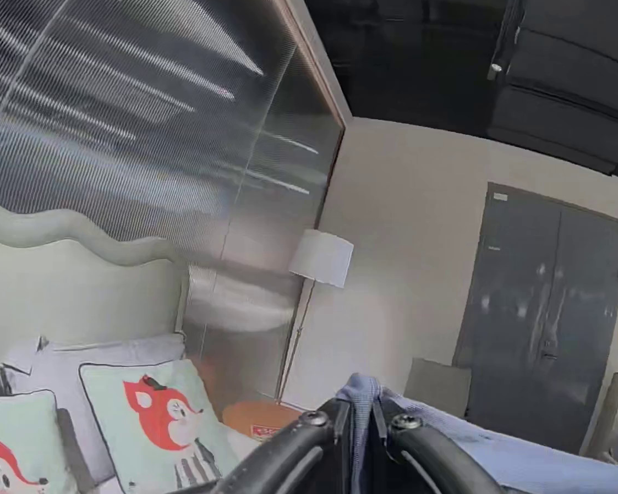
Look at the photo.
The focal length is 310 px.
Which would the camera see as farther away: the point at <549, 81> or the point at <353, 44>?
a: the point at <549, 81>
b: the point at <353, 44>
b
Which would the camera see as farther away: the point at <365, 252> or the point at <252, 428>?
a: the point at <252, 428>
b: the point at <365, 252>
b
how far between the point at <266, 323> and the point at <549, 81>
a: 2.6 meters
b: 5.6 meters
a
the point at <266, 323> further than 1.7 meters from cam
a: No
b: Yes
b
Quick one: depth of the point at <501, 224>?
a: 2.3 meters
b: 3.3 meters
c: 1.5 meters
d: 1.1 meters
a
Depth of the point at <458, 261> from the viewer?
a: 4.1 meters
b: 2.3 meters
b
